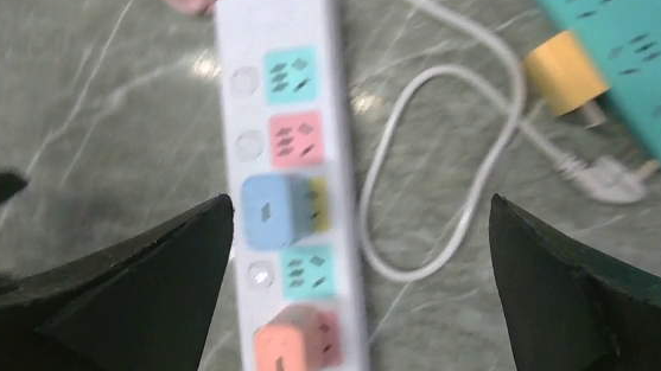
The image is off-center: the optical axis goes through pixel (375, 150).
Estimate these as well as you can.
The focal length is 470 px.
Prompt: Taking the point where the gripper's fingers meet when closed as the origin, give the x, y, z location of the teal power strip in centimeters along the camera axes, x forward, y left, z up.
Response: (11.5, -16.7, 9.5)

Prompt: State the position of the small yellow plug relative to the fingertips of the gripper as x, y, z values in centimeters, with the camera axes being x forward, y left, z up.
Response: (11.7, -11.3, 6.4)

